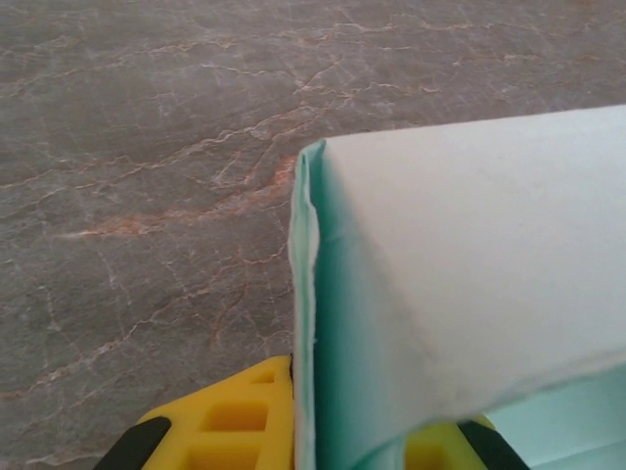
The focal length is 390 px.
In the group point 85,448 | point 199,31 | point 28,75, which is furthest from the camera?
point 199,31

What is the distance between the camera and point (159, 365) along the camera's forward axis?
138mm

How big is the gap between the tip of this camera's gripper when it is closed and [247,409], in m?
0.026

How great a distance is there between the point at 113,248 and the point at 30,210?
3.7 centimetres

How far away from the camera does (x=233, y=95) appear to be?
0.209m

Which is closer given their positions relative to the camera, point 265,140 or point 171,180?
point 171,180

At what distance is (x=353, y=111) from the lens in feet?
0.736

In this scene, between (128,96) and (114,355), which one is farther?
(128,96)

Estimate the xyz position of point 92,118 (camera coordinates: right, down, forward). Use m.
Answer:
(-0.103, -0.056, 0.182)

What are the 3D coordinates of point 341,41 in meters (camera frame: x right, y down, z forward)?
(0.022, -0.129, 0.254)

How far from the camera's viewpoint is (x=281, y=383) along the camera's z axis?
77 mm

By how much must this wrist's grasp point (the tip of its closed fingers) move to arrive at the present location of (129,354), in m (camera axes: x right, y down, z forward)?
(-0.065, 0.008, 0.044)

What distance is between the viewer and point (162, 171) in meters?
0.177

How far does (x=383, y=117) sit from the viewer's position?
0.227m

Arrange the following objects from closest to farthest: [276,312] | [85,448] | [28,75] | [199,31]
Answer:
1. [85,448]
2. [276,312]
3. [28,75]
4. [199,31]

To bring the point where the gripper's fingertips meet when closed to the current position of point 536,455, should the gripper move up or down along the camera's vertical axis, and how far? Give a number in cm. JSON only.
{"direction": "down", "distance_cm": 3.6}

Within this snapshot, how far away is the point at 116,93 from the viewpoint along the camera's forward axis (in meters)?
0.192

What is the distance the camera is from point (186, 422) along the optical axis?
63 millimetres

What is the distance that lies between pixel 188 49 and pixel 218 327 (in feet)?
0.530

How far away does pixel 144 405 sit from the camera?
131 millimetres

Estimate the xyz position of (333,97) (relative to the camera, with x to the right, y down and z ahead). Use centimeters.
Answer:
(1.5, -8.1, 22.6)

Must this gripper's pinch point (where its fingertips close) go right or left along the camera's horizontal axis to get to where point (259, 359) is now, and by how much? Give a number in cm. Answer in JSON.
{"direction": "left", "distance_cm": 2.0}

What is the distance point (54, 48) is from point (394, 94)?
0.625 feet

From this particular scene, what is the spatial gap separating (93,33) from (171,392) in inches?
7.63

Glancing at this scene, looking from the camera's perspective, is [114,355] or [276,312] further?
[276,312]

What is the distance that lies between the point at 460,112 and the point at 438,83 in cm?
2.6

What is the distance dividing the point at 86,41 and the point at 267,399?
0.722 feet
